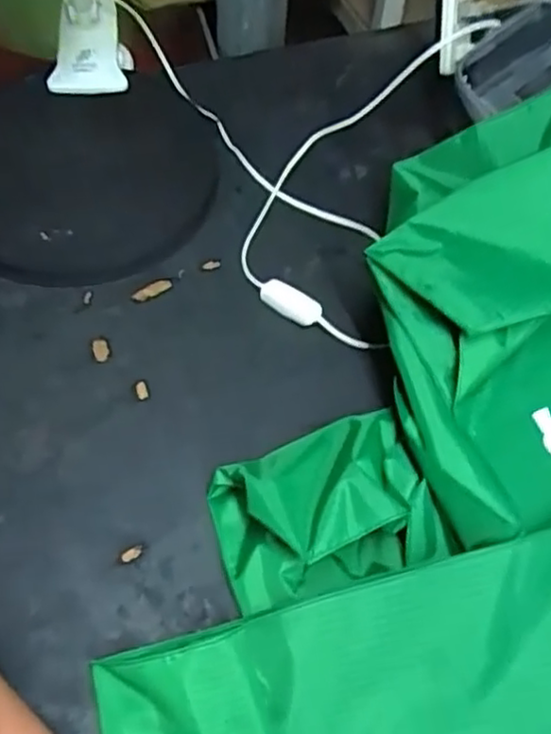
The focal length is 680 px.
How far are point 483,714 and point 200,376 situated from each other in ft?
1.06

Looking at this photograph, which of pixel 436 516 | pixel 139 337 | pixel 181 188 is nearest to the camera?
pixel 436 516

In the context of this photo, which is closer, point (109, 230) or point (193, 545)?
point (193, 545)

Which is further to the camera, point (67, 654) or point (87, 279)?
point (87, 279)

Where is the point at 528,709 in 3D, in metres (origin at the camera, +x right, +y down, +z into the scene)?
(0.151, 0.206, 0.404)

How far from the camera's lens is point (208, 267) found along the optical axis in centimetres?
64.8

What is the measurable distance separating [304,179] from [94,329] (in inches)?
10.98

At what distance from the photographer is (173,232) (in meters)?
0.66

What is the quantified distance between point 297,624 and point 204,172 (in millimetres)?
468

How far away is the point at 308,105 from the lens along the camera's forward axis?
2.554ft

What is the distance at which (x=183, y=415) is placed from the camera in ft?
1.82

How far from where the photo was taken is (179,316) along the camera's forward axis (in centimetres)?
61.9

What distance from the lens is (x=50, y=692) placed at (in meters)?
0.42

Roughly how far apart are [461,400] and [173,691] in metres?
0.28

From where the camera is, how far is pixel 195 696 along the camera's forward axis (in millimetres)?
383

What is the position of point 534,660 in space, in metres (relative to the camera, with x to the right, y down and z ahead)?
(0.158, 0.181, 0.417)

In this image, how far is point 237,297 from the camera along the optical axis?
0.63 meters

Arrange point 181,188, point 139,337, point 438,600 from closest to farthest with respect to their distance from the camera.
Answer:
point 438,600, point 139,337, point 181,188

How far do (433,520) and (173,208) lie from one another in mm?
388

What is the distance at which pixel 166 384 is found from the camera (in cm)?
57.0

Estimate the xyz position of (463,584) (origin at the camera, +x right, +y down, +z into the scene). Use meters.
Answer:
(0.117, 0.137, 0.425)

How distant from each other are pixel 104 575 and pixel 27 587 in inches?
2.12

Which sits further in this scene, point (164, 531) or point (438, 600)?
point (164, 531)
